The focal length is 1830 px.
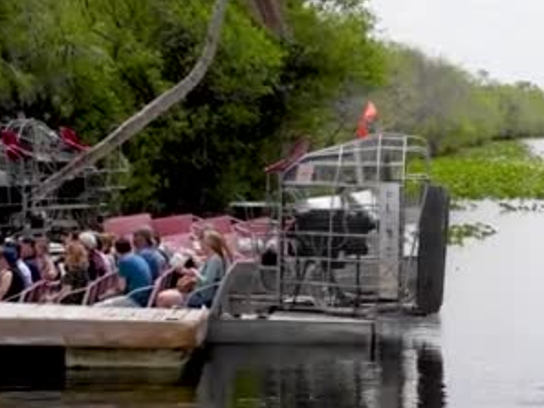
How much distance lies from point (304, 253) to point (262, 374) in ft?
5.98

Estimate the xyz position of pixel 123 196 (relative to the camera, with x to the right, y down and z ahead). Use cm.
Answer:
(-305, -15, 3803)

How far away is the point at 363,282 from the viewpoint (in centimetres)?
2126

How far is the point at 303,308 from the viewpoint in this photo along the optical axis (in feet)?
70.8

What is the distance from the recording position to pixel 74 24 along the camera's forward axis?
27.4 metres

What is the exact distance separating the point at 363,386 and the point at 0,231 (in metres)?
8.90

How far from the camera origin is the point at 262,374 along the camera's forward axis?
2007cm

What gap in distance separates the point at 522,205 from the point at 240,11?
17.6 meters

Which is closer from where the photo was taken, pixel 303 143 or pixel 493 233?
pixel 303 143

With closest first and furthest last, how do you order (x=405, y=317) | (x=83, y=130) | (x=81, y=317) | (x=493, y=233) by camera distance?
(x=81, y=317)
(x=405, y=317)
(x=83, y=130)
(x=493, y=233)

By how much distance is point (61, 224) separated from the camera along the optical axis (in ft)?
92.4

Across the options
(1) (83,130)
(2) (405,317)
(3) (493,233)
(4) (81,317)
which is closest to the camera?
(4) (81,317)

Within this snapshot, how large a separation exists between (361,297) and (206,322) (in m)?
2.02

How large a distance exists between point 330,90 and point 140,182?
926cm

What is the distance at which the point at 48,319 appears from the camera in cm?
1896

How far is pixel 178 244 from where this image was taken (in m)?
26.6

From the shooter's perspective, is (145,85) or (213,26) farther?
(145,85)

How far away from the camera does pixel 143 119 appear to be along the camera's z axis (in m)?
27.1

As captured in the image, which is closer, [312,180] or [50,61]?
[312,180]

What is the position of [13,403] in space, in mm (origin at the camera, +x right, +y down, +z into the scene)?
(-2522, 1953, 18134)

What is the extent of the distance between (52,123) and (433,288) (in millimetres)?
17130

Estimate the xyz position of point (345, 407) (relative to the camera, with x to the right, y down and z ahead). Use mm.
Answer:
(732, 2034, 18344)

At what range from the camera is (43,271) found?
21911 millimetres
